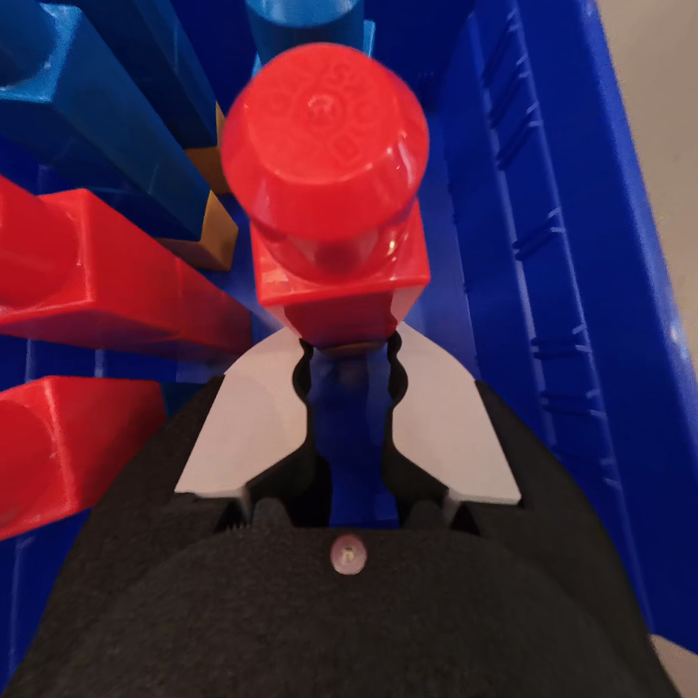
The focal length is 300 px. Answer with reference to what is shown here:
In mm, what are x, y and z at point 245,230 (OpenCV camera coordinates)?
(-68, -78, 197)

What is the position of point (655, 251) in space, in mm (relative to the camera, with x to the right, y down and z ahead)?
(90, -29, 88)

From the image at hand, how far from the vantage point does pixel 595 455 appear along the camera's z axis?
110 mm

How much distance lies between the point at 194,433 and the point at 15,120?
0.346ft

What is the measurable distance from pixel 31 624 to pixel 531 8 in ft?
0.96

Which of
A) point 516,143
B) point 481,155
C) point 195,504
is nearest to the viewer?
point 195,504

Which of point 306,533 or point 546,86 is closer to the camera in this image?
point 306,533

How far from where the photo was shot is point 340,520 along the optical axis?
0.564ft

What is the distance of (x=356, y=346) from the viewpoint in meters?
0.12

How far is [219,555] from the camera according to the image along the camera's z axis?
0.05m

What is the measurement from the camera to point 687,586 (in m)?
0.09

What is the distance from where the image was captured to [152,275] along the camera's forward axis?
97 millimetres

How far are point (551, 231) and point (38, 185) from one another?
0.20m

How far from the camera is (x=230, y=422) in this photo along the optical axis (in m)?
0.08

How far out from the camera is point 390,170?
0.117 ft

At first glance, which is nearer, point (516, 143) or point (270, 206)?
point (270, 206)

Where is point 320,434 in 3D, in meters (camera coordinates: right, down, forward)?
(-0.017, 0.050, 0.178)

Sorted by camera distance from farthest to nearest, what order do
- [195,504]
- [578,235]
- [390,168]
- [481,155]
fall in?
[481,155] > [578,235] > [195,504] > [390,168]

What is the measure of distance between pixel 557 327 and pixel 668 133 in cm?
21.1

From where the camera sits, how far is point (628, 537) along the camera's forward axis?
10.1 centimetres

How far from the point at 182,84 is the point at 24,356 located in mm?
128

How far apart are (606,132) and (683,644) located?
0.511 feet

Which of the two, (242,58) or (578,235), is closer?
(578,235)
